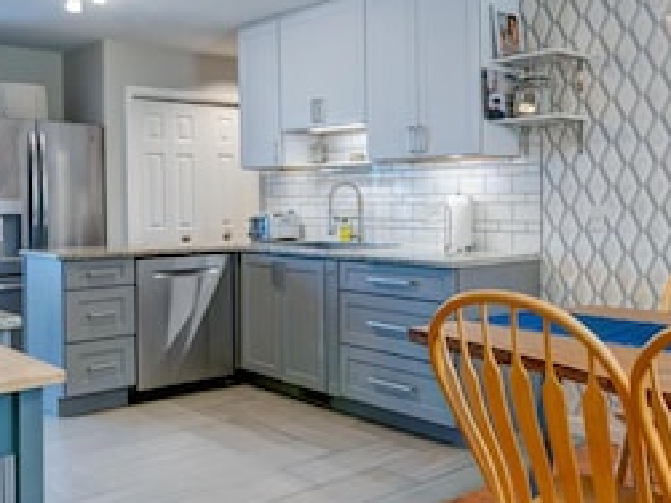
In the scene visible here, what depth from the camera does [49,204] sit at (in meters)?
5.90

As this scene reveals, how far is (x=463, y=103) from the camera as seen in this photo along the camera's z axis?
147 inches

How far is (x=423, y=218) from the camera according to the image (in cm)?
451

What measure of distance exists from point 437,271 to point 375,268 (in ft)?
1.49

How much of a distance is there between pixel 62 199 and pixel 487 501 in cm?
412

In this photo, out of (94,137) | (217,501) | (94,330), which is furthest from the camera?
(94,137)

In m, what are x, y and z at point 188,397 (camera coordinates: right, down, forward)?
(-0.80, 0.84, 4.85)

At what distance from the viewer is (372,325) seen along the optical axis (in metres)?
3.95

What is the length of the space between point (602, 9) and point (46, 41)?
4.37 metres

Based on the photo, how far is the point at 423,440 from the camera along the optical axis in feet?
12.2

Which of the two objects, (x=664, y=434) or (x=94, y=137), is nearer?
(x=664, y=434)

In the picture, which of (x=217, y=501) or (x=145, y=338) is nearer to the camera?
(x=217, y=501)

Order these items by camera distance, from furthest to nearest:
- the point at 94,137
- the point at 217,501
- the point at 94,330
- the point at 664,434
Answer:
the point at 94,137
the point at 94,330
the point at 217,501
the point at 664,434

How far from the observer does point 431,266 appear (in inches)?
139

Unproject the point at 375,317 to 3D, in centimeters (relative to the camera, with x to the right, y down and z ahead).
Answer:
(23, 33, 393)

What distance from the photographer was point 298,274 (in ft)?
14.8

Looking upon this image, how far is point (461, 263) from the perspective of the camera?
11.4 feet

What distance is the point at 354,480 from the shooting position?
3257mm

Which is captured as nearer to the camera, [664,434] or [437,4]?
[664,434]

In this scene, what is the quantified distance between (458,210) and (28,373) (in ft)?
9.54

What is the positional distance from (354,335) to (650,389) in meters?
2.76

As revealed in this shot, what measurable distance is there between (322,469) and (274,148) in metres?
2.47

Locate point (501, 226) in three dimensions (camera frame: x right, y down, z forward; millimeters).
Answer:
(908, -139, 4027)
